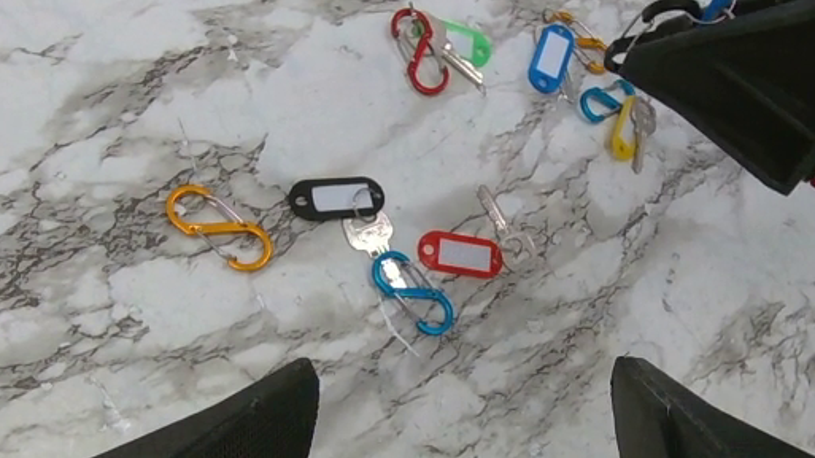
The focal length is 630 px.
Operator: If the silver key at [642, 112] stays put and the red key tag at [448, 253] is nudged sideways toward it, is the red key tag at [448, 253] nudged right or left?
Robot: right
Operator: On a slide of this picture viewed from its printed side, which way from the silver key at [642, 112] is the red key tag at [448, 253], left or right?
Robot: left
